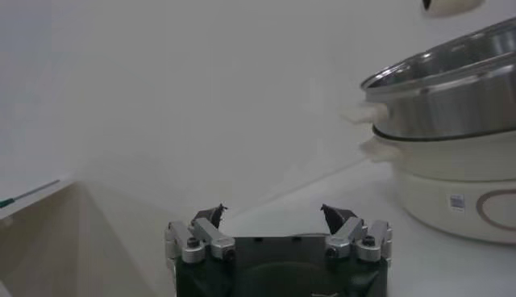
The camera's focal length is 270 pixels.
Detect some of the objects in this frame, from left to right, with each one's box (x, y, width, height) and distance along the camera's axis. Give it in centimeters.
- white electric cooker: [345, 19, 171, 225]; 27.4 cm
- stainless steel steamer pot: [361, 18, 155, 123]; 25.0 cm

